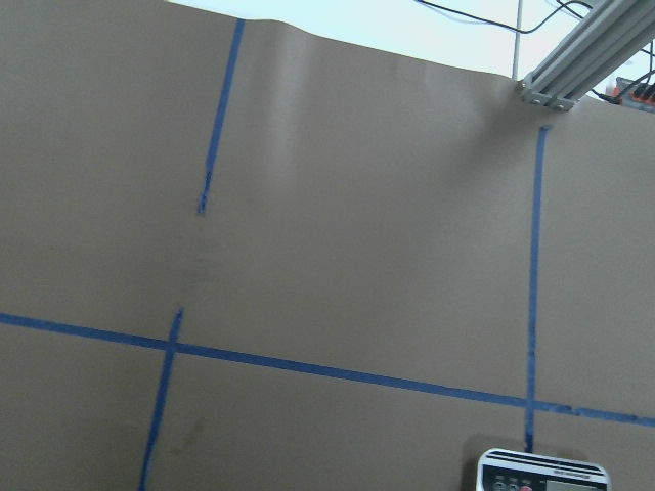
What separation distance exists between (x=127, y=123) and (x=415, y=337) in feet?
1.349

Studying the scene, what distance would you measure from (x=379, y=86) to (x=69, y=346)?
46.3cm

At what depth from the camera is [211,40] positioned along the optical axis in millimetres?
582

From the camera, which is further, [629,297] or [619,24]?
[629,297]

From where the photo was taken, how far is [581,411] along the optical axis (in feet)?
1.783

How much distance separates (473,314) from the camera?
0.551 m

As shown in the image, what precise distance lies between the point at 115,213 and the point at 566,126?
56.4 cm

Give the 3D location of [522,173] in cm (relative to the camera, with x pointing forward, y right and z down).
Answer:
(59.5, 24.3, -9.4)

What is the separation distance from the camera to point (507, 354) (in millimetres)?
546

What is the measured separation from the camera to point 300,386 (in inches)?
20.20

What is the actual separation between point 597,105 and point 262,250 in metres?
0.478

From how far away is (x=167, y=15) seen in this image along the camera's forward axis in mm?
582

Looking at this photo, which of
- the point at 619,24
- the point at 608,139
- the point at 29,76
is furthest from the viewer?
the point at 608,139

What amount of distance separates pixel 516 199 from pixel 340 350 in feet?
0.934

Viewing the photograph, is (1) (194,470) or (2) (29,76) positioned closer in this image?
(1) (194,470)

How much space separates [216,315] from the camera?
518 mm

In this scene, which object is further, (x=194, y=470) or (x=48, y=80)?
(x=48, y=80)

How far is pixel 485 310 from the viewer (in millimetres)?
554

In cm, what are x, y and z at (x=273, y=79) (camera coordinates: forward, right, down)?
(58.1, -6.6, -20.6)

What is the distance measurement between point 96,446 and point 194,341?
5.47 inches

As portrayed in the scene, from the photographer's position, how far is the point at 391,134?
585mm

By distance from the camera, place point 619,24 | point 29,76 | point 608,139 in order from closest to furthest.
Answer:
point 619,24, point 29,76, point 608,139

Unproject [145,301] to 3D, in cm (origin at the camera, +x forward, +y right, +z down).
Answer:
(51.2, -19.6, 5.7)
